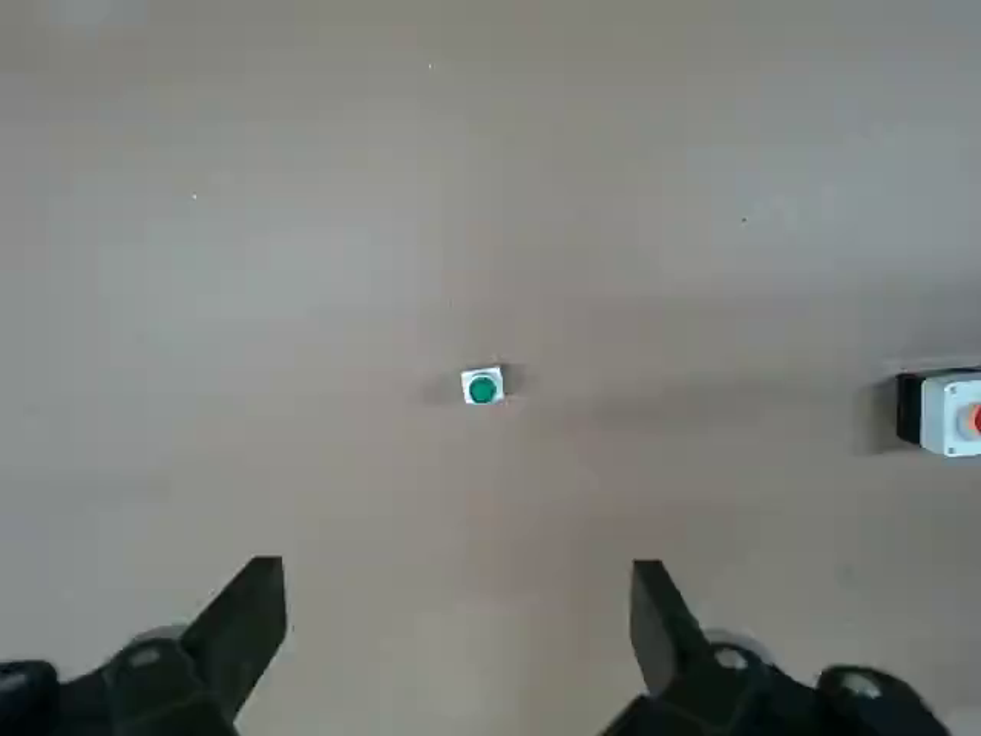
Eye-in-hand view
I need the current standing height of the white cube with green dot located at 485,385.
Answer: Approximately 7.0 centimeters
